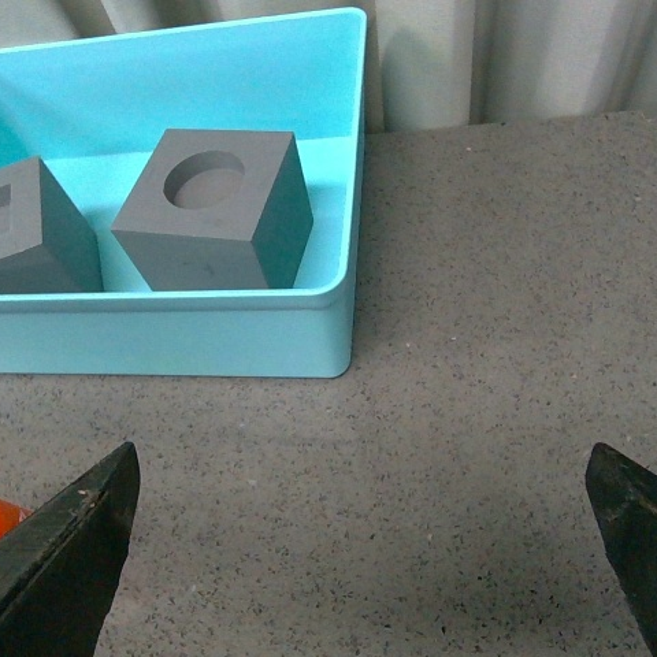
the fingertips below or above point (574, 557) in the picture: Above.
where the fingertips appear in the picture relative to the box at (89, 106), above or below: Below.
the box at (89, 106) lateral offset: Left by 18.8 cm.
